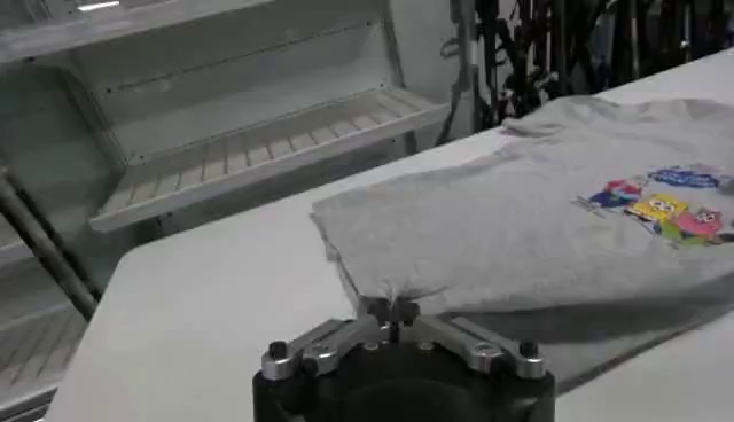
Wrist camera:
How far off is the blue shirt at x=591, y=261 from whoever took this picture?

I can't spot any blue shirt.

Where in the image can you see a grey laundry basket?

I can't find the grey laundry basket in this picture.

Between the surface at x=102, y=340 and the surface at x=351, y=132, what's the distance?

74.1 cm

Does this frame include the shirt?

yes

